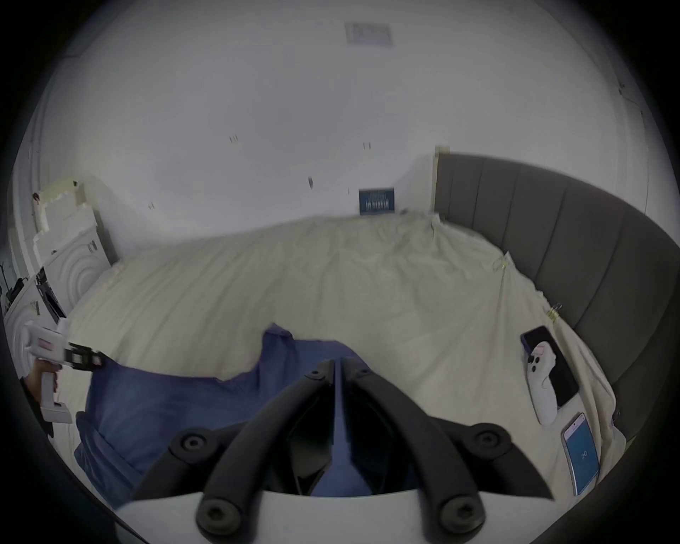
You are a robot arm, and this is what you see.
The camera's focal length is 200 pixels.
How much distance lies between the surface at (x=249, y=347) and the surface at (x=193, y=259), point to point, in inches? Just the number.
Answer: 24.0
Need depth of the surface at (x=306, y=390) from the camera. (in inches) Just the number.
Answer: 2.9
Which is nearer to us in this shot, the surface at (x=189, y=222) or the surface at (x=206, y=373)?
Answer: surface at (x=206, y=373)
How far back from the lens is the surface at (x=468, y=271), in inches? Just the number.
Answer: 18.5
